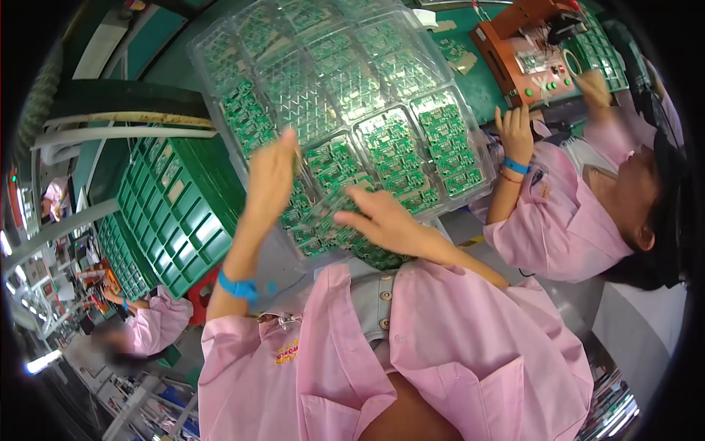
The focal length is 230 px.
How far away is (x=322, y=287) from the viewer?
267 mm

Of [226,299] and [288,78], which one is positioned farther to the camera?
[288,78]

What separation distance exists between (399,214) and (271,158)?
149 mm

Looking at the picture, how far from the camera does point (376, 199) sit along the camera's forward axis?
248 mm

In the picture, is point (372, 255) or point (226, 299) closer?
point (226, 299)

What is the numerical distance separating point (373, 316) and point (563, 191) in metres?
0.429

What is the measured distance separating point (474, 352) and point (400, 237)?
14.6 centimetres

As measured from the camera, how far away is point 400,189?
1.178ft

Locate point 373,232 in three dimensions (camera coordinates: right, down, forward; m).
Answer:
(0.029, 0.004, 0.250)

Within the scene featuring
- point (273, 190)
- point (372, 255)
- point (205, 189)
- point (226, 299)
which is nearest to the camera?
point (273, 190)

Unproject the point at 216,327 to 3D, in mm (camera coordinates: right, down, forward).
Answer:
(-179, 135, 250)

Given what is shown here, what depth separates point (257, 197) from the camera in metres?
0.221

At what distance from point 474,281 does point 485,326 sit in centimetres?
5.3

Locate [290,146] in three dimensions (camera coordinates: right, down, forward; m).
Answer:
(-0.060, -0.085, 0.221)

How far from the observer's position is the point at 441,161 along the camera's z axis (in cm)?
34.1

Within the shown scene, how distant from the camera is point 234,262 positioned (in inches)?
9.59

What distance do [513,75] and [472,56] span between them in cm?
10.9

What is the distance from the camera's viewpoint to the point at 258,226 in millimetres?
230

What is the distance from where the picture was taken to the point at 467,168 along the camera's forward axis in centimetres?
33.8

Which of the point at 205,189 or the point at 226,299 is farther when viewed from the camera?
the point at 205,189

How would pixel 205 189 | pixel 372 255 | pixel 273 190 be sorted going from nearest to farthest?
pixel 273 190
pixel 372 255
pixel 205 189

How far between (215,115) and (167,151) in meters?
0.184

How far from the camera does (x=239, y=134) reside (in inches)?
13.49
